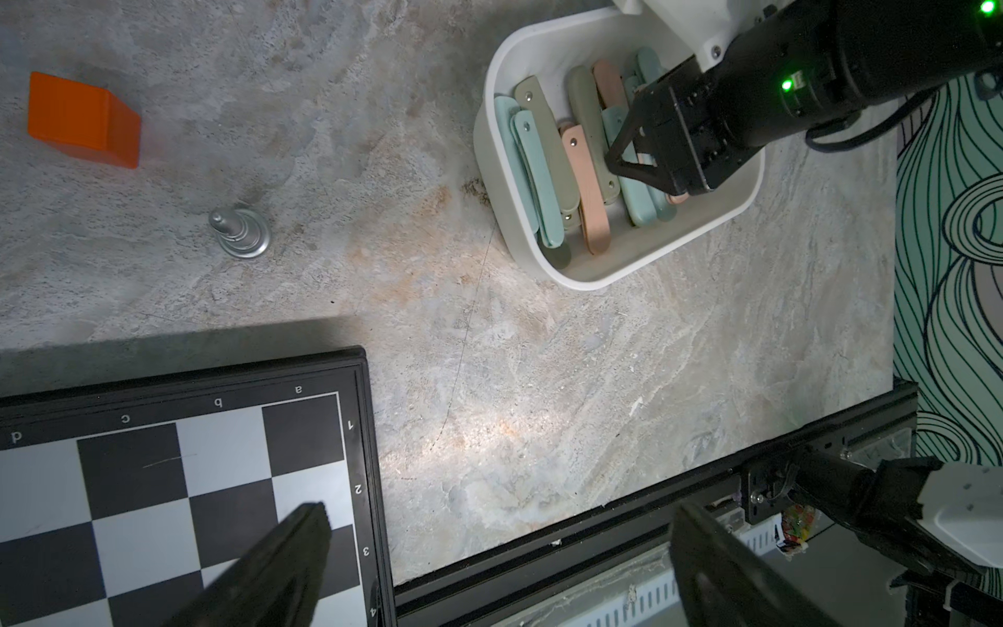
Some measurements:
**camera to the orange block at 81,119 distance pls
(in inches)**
~6.8in

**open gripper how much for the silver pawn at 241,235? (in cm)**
~3.1cm

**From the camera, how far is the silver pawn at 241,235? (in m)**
~0.195m

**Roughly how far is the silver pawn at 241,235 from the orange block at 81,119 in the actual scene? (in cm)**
~8.2cm

